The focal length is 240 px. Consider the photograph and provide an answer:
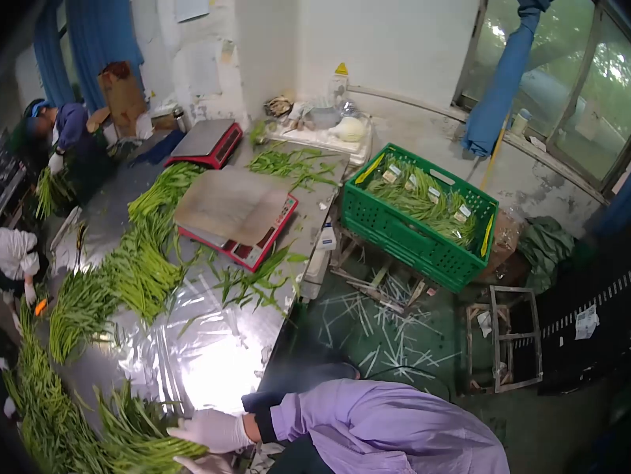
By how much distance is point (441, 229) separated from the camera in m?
0.79

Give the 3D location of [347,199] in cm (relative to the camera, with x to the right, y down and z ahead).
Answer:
(12.3, -14.3, 92.5)

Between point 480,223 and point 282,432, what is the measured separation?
1.08 metres

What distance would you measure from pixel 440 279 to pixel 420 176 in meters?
0.46

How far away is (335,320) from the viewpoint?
4.535 ft

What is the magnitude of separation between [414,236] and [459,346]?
38.87 inches

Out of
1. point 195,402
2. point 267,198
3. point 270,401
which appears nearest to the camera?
point 270,401

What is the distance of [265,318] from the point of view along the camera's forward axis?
0.63 metres

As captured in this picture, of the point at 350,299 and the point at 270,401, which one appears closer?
the point at 270,401

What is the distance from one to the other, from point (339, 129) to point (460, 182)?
60.8 centimetres

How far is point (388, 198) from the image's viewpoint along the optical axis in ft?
3.02

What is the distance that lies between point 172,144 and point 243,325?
1078 mm

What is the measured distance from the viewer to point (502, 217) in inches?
48.50

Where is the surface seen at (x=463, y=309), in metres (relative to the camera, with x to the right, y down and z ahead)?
(0.941, 0.466, 1.291)

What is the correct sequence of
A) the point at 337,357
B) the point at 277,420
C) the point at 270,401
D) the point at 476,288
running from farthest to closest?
the point at 476,288 → the point at 337,357 → the point at 270,401 → the point at 277,420

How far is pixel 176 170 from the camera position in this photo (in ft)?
2.93

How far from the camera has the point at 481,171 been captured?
1243mm

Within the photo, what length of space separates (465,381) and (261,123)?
1885 millimetres

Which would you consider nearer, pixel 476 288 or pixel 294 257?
pixel 294 257

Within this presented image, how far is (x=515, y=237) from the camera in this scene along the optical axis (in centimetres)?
117.9

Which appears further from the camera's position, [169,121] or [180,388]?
[169,121]

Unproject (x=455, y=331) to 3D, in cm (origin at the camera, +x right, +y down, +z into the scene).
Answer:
(90.4, 61.8, 130.2)

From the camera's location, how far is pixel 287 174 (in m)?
0.95
